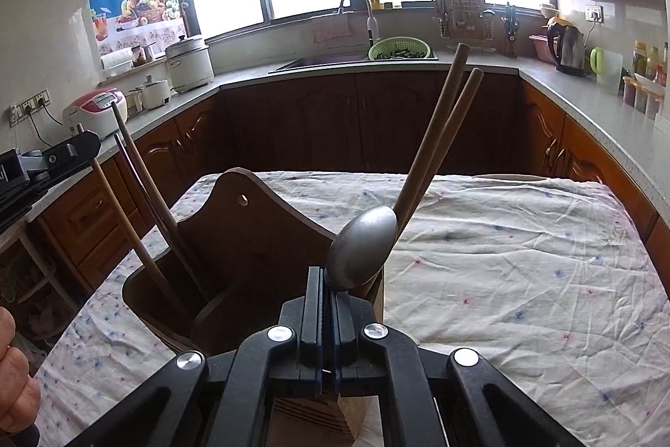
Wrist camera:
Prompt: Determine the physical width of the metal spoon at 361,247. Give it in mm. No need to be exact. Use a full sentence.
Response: The metal spoon at 361,247 is roughly 19 mm across.

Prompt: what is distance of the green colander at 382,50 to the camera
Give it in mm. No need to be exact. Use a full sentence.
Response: The green colander at 382,50 lies at roughly 1373 mm from the camera.

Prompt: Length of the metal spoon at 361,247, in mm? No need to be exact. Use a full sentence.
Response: The overall length of the metal spoon at 361,247 works out to 36 mm.

